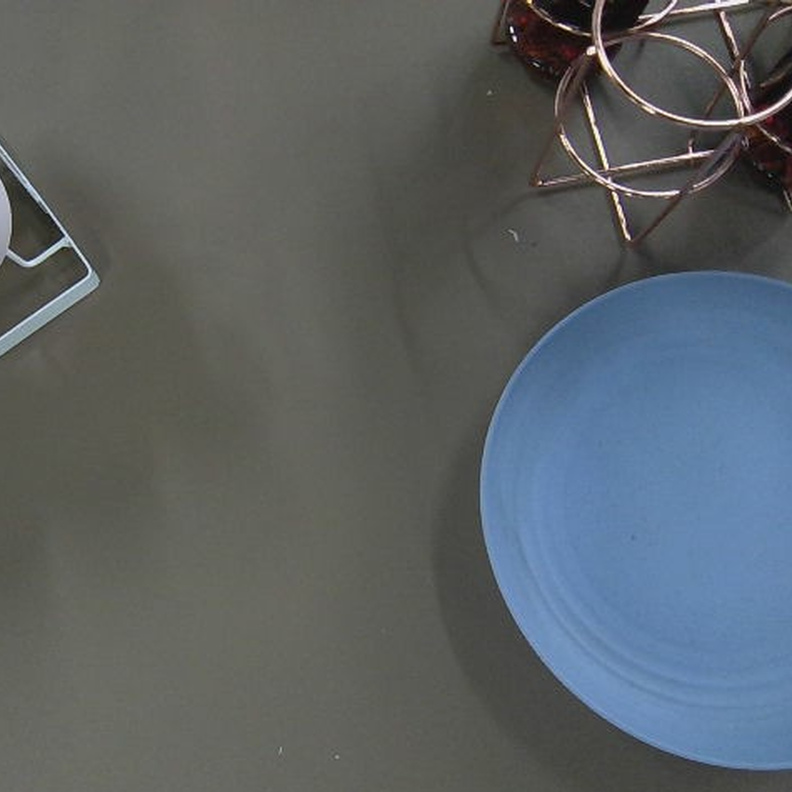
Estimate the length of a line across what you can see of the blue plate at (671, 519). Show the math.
Real size ≈ 21.6 cm
Edges: (650, 279), (650, 744)
Apparent size = 744 - 279 = 465 px
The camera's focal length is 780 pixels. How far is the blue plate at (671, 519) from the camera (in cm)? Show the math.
Distance from the camera = focal length × real size / apparent size = 780 × 21.6 / 465 = 36.2 cm
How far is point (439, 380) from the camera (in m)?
0.403
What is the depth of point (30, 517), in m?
0.401
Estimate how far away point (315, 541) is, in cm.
38.9
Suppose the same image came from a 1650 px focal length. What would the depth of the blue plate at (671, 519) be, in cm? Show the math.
Distance from the camera = focal length × real size / apparent size = 1650 × 21.6 / 465 = 76.6 cm
